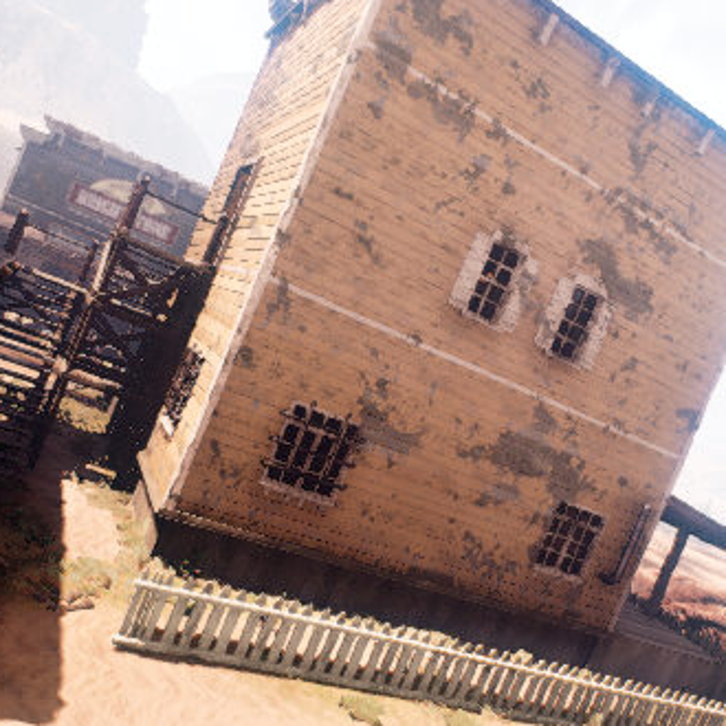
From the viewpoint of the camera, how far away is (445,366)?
12637 mm

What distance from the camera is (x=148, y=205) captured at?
3212 centimetres

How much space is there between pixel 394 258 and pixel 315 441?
337 centimetres

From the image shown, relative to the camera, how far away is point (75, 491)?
13080 mm

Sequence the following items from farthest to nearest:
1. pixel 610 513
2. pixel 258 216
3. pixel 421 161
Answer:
1. pixel 610 513
2. pixel 258 216
3. pixel 421 161

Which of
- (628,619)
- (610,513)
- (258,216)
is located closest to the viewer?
(258,216)

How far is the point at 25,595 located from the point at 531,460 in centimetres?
906

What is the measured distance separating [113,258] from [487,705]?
10.1 meters

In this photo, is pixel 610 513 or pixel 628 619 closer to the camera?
pixel 610 513

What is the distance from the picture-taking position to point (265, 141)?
14.5 metres

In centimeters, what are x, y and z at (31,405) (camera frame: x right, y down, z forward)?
(-629, 79, 1314)

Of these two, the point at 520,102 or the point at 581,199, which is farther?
the point at 581,199

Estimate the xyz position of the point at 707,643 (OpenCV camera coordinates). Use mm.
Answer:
(9204, 7488, 19181)

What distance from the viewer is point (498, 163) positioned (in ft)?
40.5

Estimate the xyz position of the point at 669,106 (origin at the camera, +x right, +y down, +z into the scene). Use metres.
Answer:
(5.79, -4.87, 13.53)

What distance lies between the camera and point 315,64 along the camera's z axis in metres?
12.8

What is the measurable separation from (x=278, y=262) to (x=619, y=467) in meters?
8.33

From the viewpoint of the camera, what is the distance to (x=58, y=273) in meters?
31.5

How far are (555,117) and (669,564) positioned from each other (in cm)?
1232

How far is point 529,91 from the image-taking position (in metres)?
12.4

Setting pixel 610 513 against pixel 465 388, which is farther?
pixel 610 513

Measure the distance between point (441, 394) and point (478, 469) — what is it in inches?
68.0

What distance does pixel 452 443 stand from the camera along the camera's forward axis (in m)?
13.0
